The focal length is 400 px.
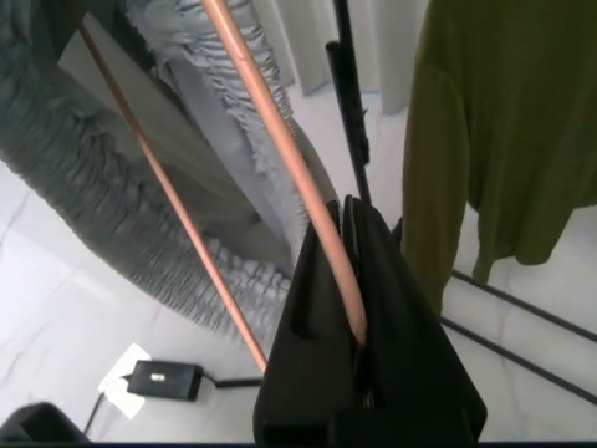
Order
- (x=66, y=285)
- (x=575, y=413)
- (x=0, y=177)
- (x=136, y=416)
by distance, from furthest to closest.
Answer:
(x=0, y=177) → (x=66, y=285) → (x=136, y=416) → (x=575, y=413)

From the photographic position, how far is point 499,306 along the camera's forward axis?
3.517ft

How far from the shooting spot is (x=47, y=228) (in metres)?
1.634

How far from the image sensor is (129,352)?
1.255m

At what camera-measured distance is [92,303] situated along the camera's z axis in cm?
138.6

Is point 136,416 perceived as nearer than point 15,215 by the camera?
Yes

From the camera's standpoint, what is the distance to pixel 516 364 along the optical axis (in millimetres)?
987

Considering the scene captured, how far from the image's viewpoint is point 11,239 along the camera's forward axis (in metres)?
1.649

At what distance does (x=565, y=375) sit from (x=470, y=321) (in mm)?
242

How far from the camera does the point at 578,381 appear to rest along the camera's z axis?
931 millimetres

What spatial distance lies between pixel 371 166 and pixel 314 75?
0.515 metres

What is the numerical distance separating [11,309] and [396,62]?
5.348 feet

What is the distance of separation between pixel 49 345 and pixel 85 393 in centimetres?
24.7

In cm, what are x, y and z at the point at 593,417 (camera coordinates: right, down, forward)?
(67.3, 44.1, 88.6)

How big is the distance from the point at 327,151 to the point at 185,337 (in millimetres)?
825

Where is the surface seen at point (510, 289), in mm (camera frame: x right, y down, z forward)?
(585, 180, 1090)

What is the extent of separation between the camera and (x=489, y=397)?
962 mm

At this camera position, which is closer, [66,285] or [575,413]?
[575,413]

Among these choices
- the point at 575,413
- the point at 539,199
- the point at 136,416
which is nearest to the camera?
the point at 539,199

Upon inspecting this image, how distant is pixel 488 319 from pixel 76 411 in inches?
47.78

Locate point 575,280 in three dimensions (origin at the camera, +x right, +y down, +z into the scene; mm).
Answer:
(744, 152, 1053)

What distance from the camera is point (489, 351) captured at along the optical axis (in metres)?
1.019
